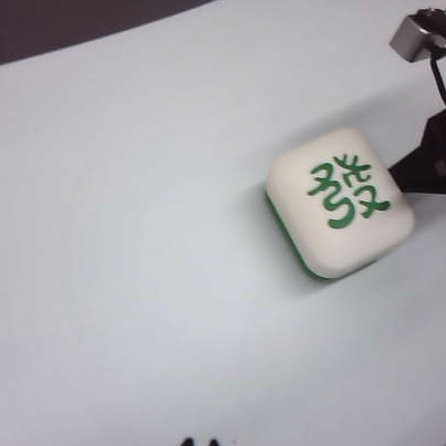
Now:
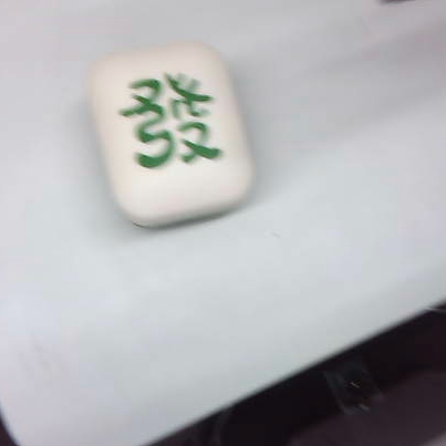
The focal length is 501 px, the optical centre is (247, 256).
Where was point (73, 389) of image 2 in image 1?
out of view
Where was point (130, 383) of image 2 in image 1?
out of view
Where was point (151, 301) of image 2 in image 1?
out of view
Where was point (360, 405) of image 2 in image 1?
out of view
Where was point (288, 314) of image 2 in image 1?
out of view
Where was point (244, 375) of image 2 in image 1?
out of view
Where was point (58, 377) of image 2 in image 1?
out of view
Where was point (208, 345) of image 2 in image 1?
out of view
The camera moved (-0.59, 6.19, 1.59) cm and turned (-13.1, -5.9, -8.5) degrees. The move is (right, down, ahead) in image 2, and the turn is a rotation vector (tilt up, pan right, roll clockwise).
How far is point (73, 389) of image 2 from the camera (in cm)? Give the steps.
Same point in image 1: out of view, so can't triangulate
Estimated depth ≈ 31.9 cm
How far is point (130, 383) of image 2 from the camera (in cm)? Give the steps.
Same point in image 1: out of view, so can't triangulate
Estimated depth ≈ 32.5 cm
